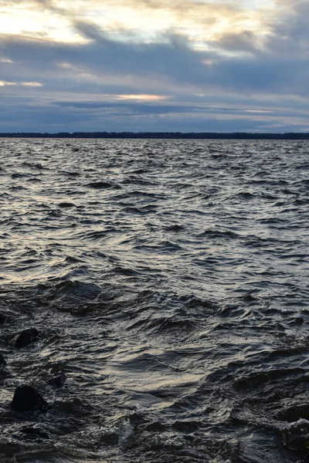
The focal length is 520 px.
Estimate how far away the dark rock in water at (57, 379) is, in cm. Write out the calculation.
Edge pixels: (49, 384), (65, 374)
True size ≈ 21.6 cm
Apparent size = √((65 − 49)² + (384 − 374)²) = 19 px
Distance = focal length × true size / apparent size = 520 × 21.6 / 19 = 591.2 cm
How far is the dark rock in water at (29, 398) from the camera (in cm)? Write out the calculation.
Edge pixels: (10, 404), (47, 404)
True size ≈ 36.7 cm
Apparent size = 47 − 10 = 37 px
Distance = focal length × true size / apparent size = 520 × 36.7 / 37 = 515.8 cm
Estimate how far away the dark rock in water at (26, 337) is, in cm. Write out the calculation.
Edge pixels: (13, 346), (38, 332)
True size ≈ 38.4 cm
Apparent size = √((38 − 13)² + (346 − 332)²) = 29 px
Distance = focal length × true size / apparent size = 520 × 38.4 / 29 = 688.6 cm
